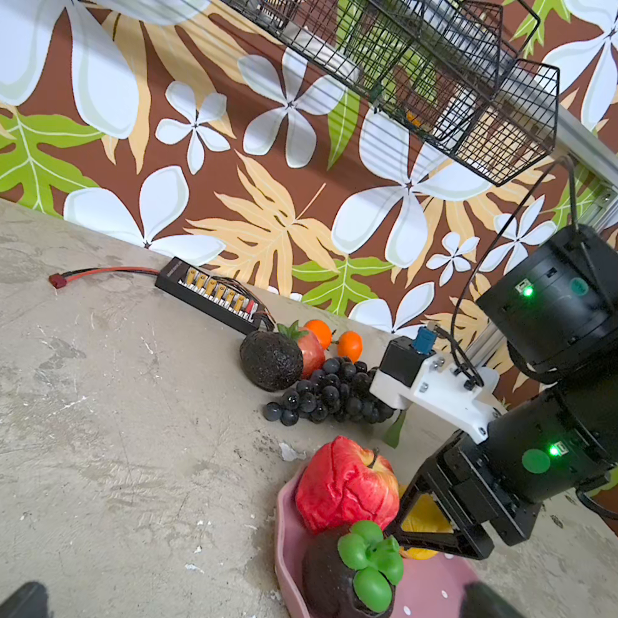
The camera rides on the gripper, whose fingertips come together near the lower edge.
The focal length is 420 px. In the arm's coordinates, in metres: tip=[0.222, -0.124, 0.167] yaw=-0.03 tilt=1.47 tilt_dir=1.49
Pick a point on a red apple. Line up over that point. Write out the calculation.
Red apple: at (346, 493)
Going straight down, the gripper lands: below the picture
Gap right in the picture ~ 0.119 m
Gap up in the picture ~ 0.150 m
Picture right, in the arm's axes = (cos(yaw), sin(yaw)) = (cos(-0.03), sin(-0.03)) = (1.000, -0.030)
Picture up, in the arm's axes = (-sin(yaw), cos(yaw)) = (0.030, 1.000)
Move = gap right * picture right + gap up * picture up = 0.119 * (1.000, -0.030) + 0.150 * (0.030, 1.000) = (0.123, 0.146) m
New position = tip + move = (0.222, -0.124) + (0.123, 0.146) = (0.345, 0.022) m
Distance to move = sqrt(0.123**2 + 0.146**2) = 0.191 m
Already lined up (within 0.02 m)? 0.191 >= 0.02, so no
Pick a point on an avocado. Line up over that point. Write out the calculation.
Avocado: at (271, 355)
Going straight down, the gripper lands: below the picture
Gap right in the picture ~ 0.076 m
Gap up in the picture ~ 0.313 m
Picture right, in the arm's axes = (cos(yaw), sin(yaw)) = (cos(-0.03), sin(-0.03)) = (1.000, -0.030)
Picture up, in the arm's axes = (-sin(yaw), cos(yaw)) = (0.030, 1.000)
Move = gap right * picture right + gap up * picture up = 0.076 * (1.000, -0.030) + 0.313 * (0.030, 1.000) = (0.085, 0.311) m
New position = tip + move = (0.222, -0.124) + (0.085, 0.311) = (0.307, 0.187) m
Distance to move = sqrt(0.085**2 + 0.311**2) = 0.322 m
Already lined up (within 0.02 m)? 0.322 >= 0.02, so no
